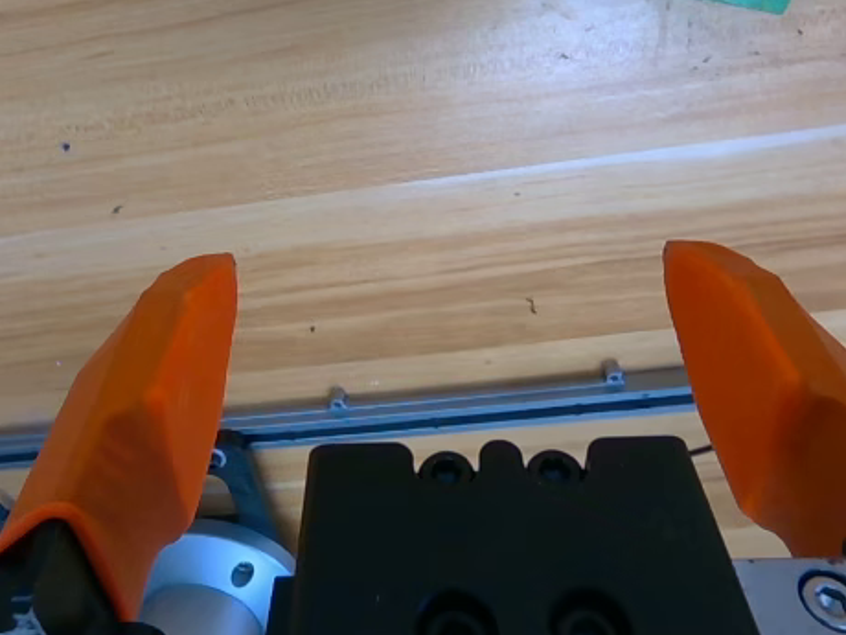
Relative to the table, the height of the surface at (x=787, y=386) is 0.205 m.
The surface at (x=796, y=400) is 0.206 m above the table.
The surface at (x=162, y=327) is 0.196 m above the table.
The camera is 0.282 m above the table.
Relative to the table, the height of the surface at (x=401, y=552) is 0.236 m.
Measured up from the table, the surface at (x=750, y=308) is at 0.190 m.
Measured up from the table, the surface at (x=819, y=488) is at 0.213 m.
